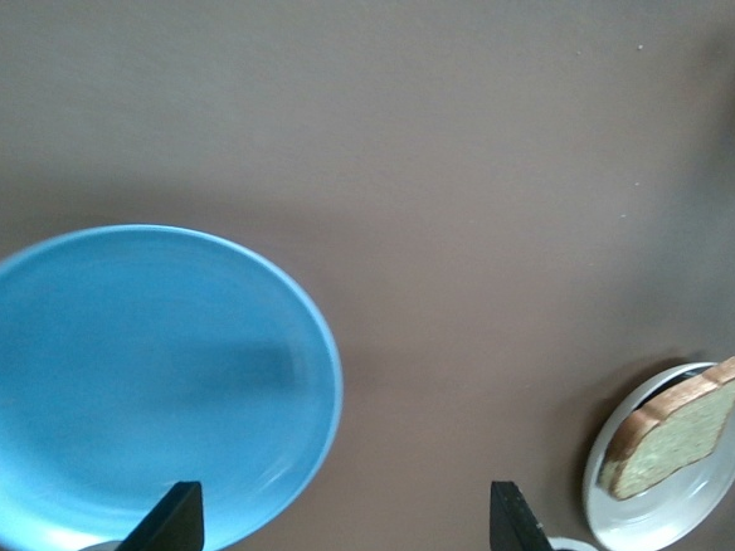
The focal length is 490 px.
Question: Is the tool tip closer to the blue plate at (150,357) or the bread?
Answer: The blue plate

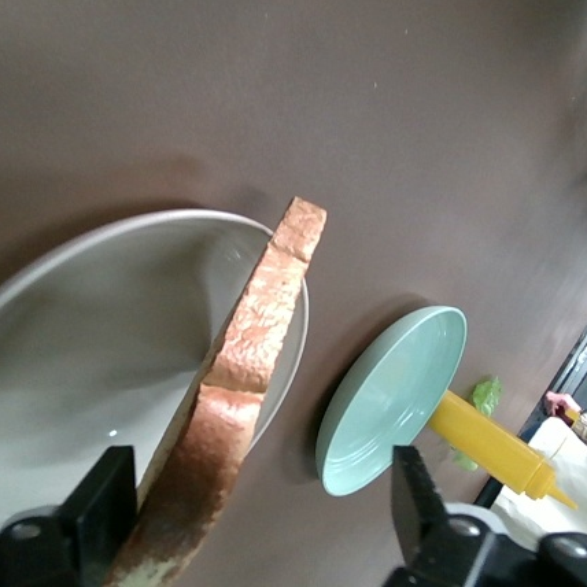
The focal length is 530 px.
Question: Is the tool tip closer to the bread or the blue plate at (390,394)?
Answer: The bread

